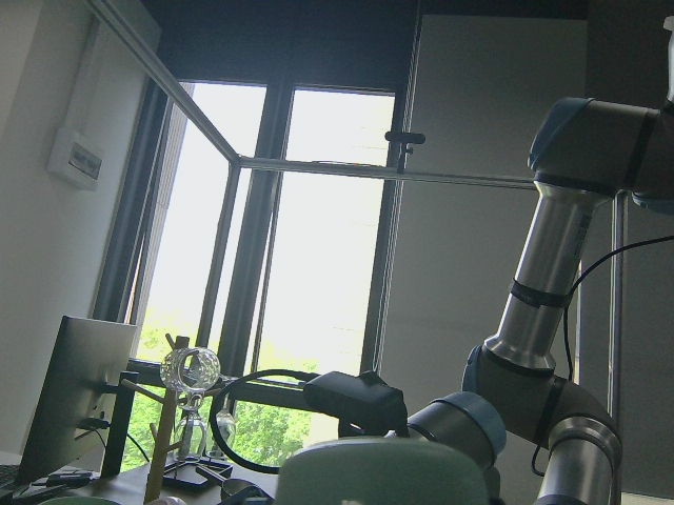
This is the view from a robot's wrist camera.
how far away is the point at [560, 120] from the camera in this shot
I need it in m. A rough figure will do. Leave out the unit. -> 0.7
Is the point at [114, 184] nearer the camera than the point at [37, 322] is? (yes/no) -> No.
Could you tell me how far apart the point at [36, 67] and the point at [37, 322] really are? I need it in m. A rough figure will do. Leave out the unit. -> 1.3
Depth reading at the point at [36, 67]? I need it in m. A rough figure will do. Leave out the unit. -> 2.4
